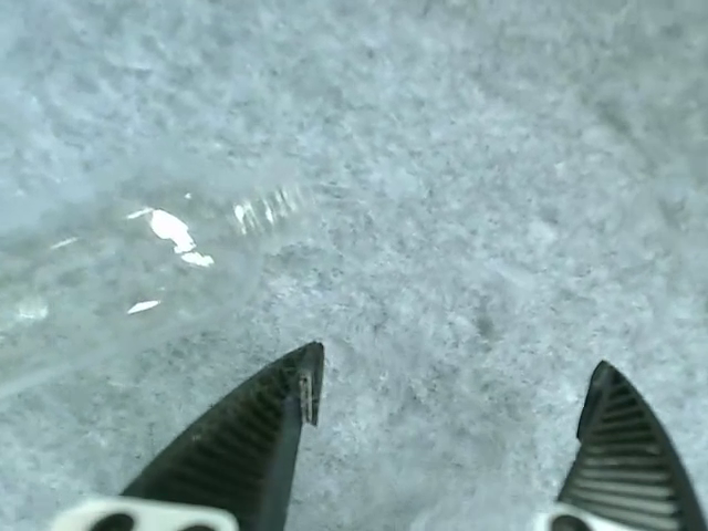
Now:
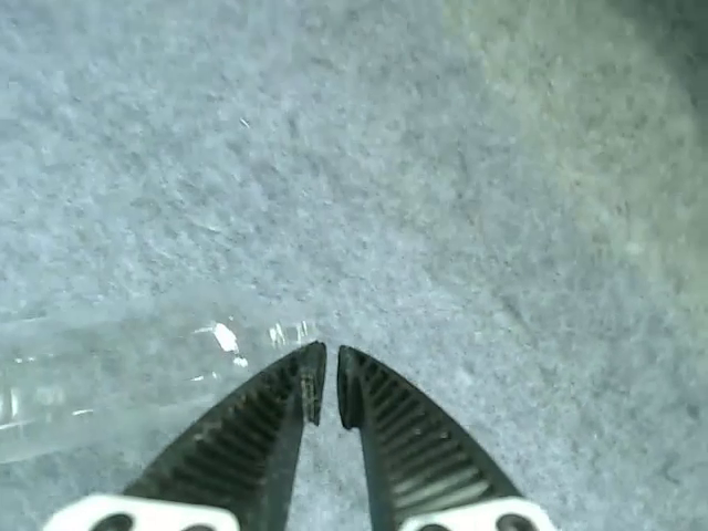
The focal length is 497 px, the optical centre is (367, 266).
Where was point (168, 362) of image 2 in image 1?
[136, 264]
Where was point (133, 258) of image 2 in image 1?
[46, 131]
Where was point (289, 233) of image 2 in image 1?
[253, 54]
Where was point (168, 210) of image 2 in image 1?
[71, 51]
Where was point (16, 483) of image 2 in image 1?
[7, 424]
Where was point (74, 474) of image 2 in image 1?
[67, 406]
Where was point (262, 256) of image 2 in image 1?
[222, 96]
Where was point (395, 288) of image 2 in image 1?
[428, 114]
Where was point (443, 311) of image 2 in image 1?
[504, 139]
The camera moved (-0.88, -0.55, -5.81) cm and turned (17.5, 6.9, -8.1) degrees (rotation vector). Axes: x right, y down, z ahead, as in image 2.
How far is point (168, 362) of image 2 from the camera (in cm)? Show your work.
Same point in image 1: (136, 264)
Lens distortion: small
Without the rotation = (136, 264) rotated by (-17.5, -6.9, 8.1) degrees = (39, 384)
Parallax in x = 39 - 168 = -129 px
Pixels from centre = 39 - 367 = -328 px
Depth = (focal length * move right - pixels from centre * move ahead) / parallax = (497 * (-0.88) - (-328) * (-5.81)) / (-129) = (-437.36 - 1905.68) / (-129) = -2343.04 / (-129) = 18.2 cm
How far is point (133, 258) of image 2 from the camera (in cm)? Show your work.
Same point in image 1: (46, 131)
Lens distortion: small
Without the rotation = (46, 131) rotated by (-17.5, -6.9, 8.1) degrees = (-14, 232)
Parallax in x = -14 - 133 = -147 px
Pixels from centre = -14 - 367 = -381 px
Depth = (focal length * move right - pixels from centre * move ahead) / parallax = (497 * (-0.88) - (-381) * (-5.81)) / (-147) = (-437.36 - 2213.61) / (-147) = -2650.97 / (-147) = 18.0 cm
